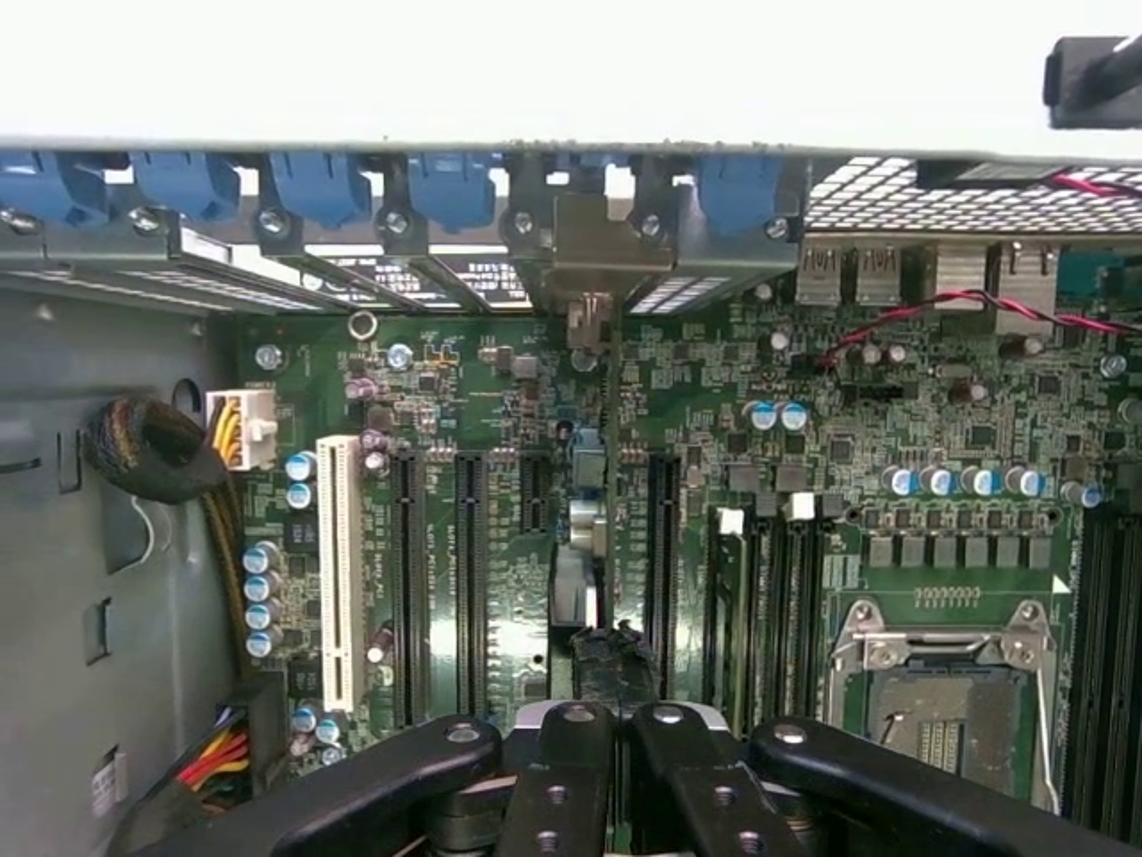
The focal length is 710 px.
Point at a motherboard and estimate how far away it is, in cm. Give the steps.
Position in the image: (846, 540)
Opposite edges: (246, 515), (1105, 557)
Size in pixels = sqrt((1105 - 246)^2 + (557 - 515)^2) = 860 px
Physical size ≈ 28.0 cm
Depth = focal length * physical size / size in pixels = 710 * 28.0 / 860 = 23.1 cm
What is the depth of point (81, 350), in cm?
16.2
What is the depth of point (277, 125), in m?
0.072
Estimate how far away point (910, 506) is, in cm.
22.7
